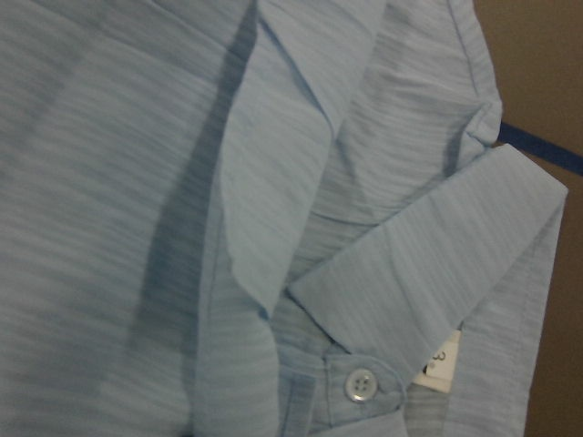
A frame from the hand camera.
Estimate depth: the white button. Reply in plain English.
Answer: Relative to the camera, the white button sits at a depth of 161 mm.
Estimate depth: the neck label. Reply in plain English.
Answer: Relative to the camera, the neck label sits at a depth of 172 mm.
Teleop here, how wide is the white button so I can set the jaws? Reply in plain English.
Answer: The breadth of the white button is about 13 mm.
